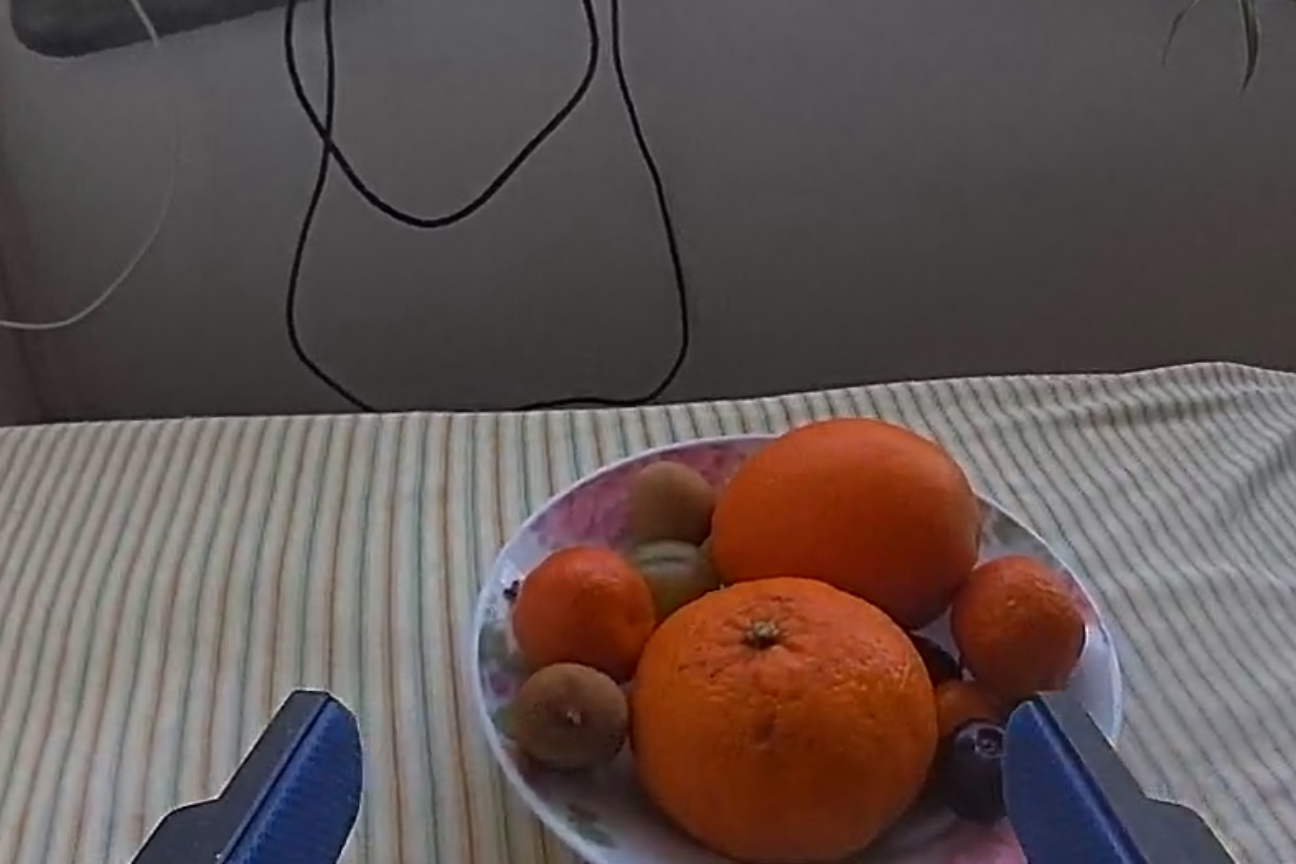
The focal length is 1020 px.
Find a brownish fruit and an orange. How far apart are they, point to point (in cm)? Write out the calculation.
Brownish fruit: at (569, 719), depth ≈ 22.3 cm
Orange: at (780, 704), depth ≈ 21.3 cm
Offset in the image plane ≈ 4.7 cm
Depth offset = 22.3 - 21.3 = 1.0 cm
Straight-line distance = sqrt(offset in the image plane^2 + depth offset^2) = sqrt(4.7^2 + 1.0^2) = 4.8 cm
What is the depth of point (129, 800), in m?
0.237
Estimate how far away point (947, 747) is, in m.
0.236
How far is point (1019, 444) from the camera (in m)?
0.400
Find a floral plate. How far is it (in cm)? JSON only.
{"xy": [935, 861], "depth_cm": 22.3}
